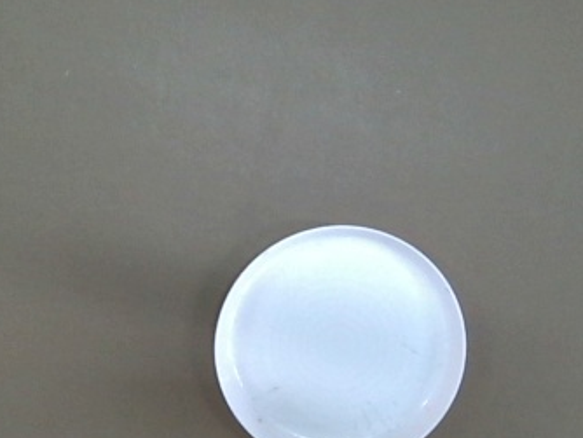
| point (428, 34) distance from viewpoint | 50.2 cm |
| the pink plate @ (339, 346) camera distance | 50.7 cm |
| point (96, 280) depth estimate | 50.5 cm |
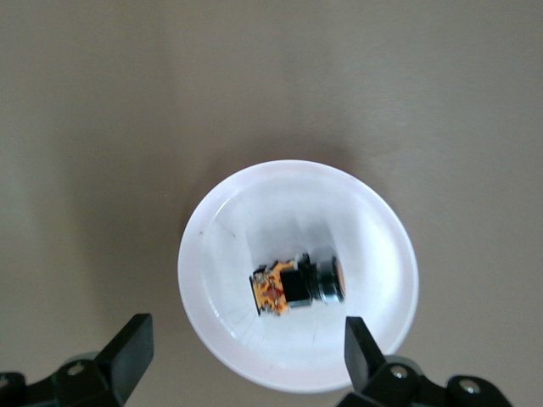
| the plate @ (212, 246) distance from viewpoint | 27.7 cm |
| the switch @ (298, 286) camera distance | 23.5 cm |
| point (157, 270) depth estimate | 29.8 cm |
